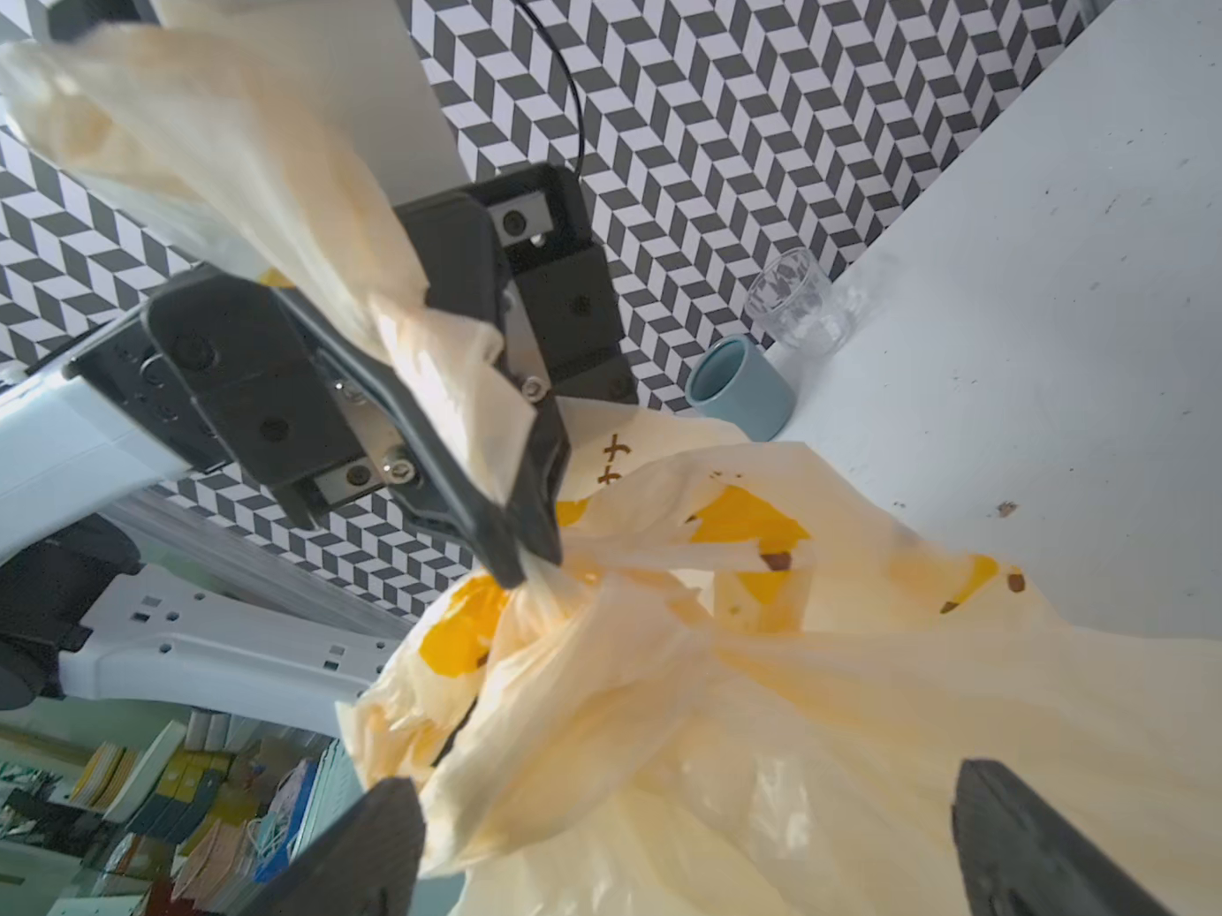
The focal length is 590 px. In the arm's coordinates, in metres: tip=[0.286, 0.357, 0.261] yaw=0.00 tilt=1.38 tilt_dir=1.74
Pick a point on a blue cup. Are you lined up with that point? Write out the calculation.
Blue cup: pixel (740, 384)
Spot straight below the gripper: below the image
Offset right in the image ≈ -0.067 m
Offset up in the image ≈ 0.389 m
Image right, in the arm's axes = (cos(yaw), sin(yaw)) = (cos(0.00), sin(0.00)) = (1.000, 0.000)
Image up, in the arm's axes = (-sin(yaw), cos(yaw)) = (0.000, 1.000)
Move = offset right · image right + offset up · image up = -0.067 · (1.000, 0.000) + 0.389 · (0.000, 1.000) = (-0.067, 0.389) m
Goal = tip + move = (0.286, 0.357) + (-0.067, 0.389) = (0.219, 0.746) m
Length of the move = √((-0.067)² + 0.389²) = 0.395 m
Lined up (within 0.02 m)? 0.395 ≥ 0.02, so no
